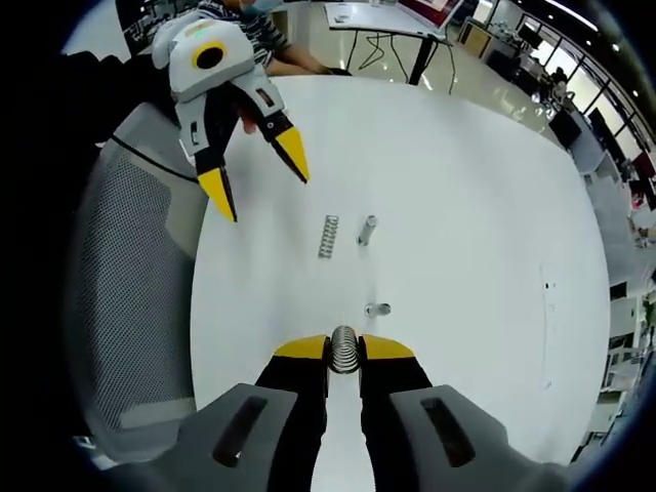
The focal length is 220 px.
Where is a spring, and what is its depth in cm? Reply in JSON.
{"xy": [331, 222], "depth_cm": 26.6}
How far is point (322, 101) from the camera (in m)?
0.352
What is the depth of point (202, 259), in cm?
24.5
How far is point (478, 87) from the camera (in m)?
1.679
